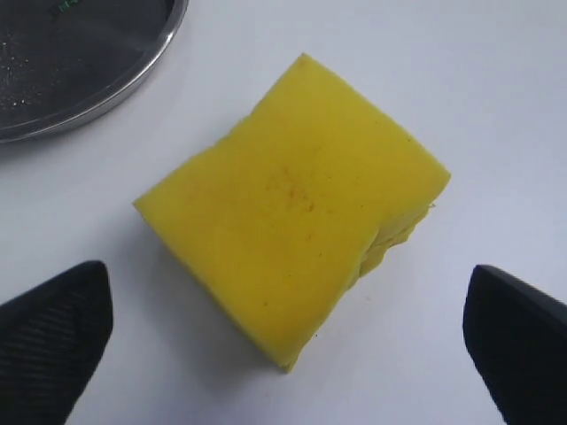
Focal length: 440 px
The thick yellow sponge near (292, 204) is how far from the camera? 19.4 cm
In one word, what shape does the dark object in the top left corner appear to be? Round
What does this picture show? A yellow sponge lies on a pale surface, with a black gripper finger on each side and part of a dark object in the top left corner.
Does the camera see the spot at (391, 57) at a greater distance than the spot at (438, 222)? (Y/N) Y
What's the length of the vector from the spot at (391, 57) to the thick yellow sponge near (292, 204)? 16.9 cm
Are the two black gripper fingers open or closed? Open
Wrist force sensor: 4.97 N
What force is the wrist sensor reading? The wrist force sensor reads 4.97 N.
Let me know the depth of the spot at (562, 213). 26.7 cm
